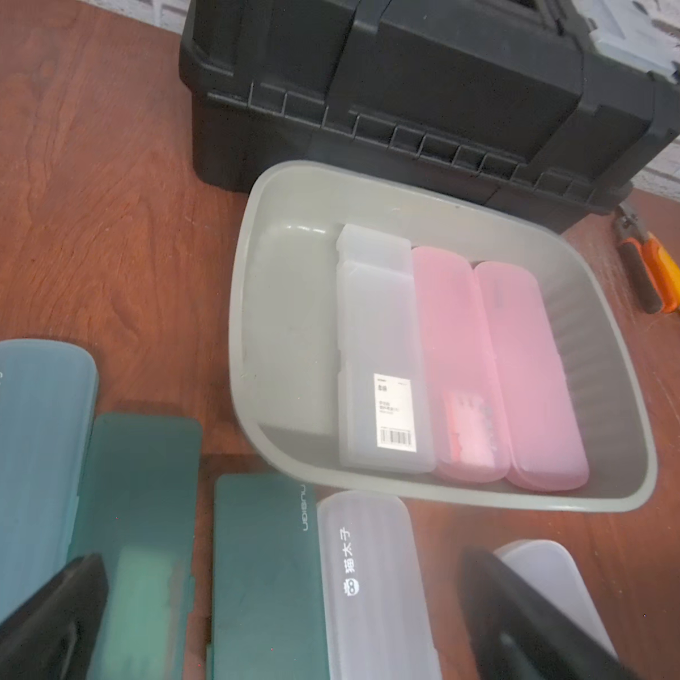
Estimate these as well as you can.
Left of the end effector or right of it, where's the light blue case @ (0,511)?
Left
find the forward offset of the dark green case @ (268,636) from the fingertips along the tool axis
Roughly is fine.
7 cm
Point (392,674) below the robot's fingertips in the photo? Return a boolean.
True
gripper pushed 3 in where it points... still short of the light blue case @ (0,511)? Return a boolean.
True
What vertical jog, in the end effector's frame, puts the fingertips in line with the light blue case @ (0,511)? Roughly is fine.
9 cm down
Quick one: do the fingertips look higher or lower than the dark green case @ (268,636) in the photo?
Higher
